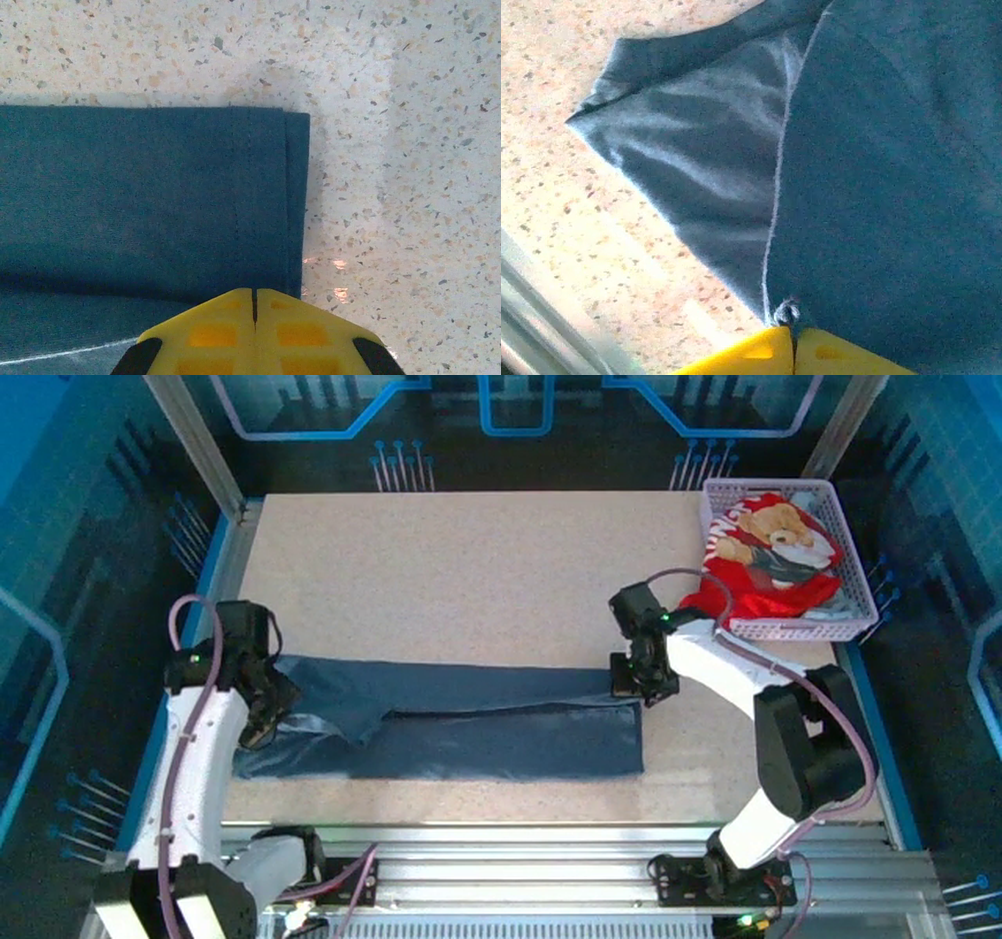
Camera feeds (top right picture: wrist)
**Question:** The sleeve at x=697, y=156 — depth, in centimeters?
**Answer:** 21.9

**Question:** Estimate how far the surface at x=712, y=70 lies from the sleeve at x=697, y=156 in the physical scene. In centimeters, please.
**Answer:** 4.1

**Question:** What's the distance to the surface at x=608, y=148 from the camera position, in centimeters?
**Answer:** 22.2

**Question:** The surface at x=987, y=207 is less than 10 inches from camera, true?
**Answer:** Yes.

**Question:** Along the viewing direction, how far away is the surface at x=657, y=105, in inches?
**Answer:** 8.4

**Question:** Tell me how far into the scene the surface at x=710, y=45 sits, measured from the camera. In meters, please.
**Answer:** 0.217

